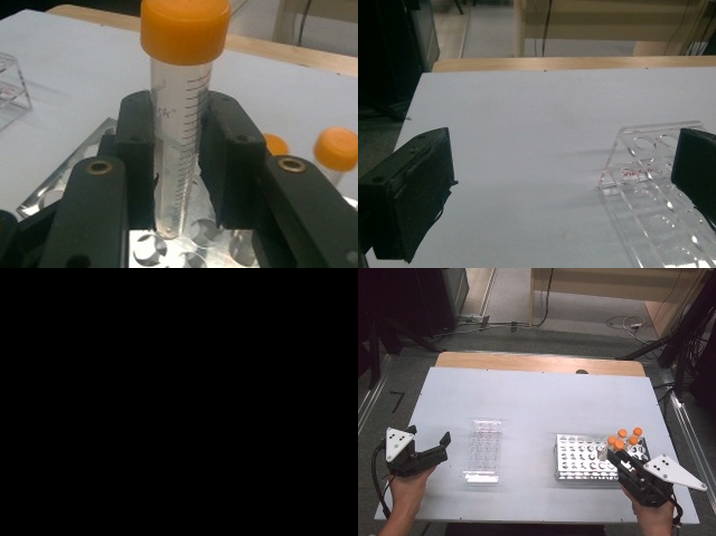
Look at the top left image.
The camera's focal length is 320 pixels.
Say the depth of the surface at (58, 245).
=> 5.2 centimeters
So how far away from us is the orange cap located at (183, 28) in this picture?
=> 6.9 centimeters
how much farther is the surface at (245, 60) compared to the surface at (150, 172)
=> 40.0 centimeters
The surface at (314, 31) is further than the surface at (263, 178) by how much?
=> 200.9 centimeters
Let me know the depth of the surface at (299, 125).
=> 37.1 centimeters
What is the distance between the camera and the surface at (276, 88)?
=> 42.6 centimeters
